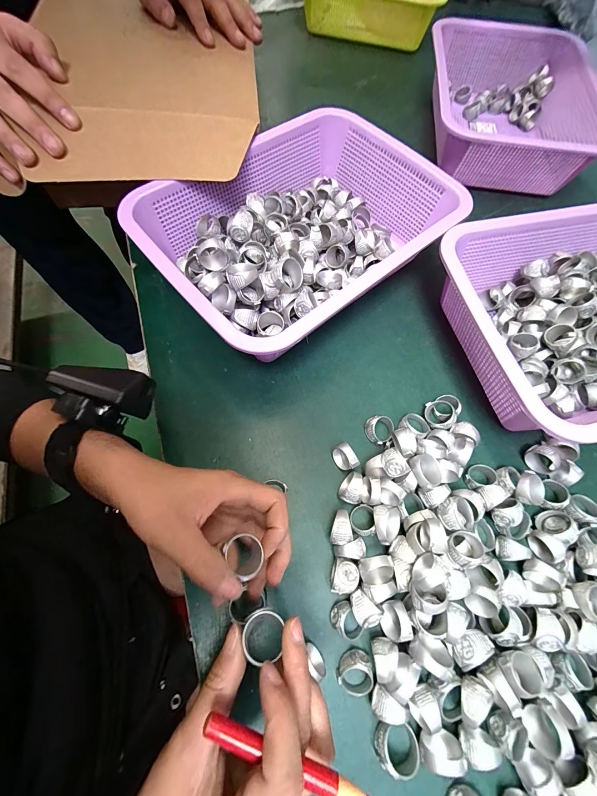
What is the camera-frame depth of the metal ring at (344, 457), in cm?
28.4
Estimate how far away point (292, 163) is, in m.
0.306
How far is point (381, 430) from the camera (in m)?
0.290
